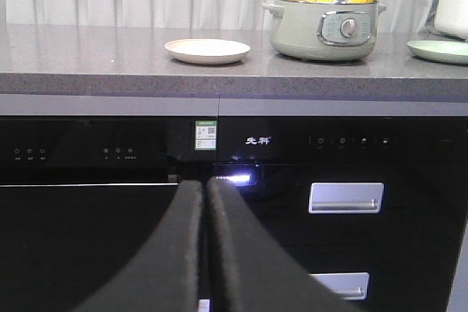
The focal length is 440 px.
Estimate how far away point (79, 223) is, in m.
0.917
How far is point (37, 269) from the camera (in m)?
0.939
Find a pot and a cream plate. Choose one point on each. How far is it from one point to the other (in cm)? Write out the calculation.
Pot: pixel (336, 30), depth: about 92.8 cm
Cream plate: pixel (425, 46), depth: about 112.8 cm
Difference across the image: about 28.5 cm
Depth difference = 112.8 - 92.8 = 20.0 cm
Straight-line distance = sqrt(difference across the image^2 + depth difference^2) = sqrt(28.5^2 + 20.0^2) = 34.8 cm
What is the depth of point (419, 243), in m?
1.011
